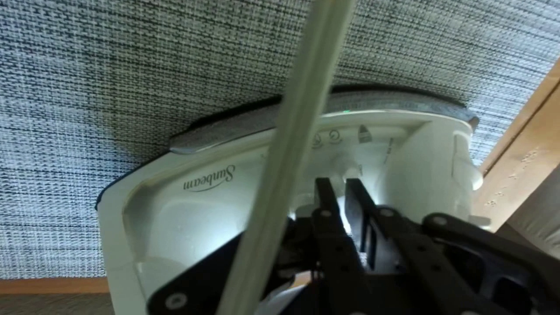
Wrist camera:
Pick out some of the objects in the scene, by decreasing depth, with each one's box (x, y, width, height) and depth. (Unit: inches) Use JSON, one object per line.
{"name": "white clothes iron", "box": [97, 86, 392, 229], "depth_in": 7.2}
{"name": "gray woven placemat", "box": [0, 0, 560, 278], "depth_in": 7.0}

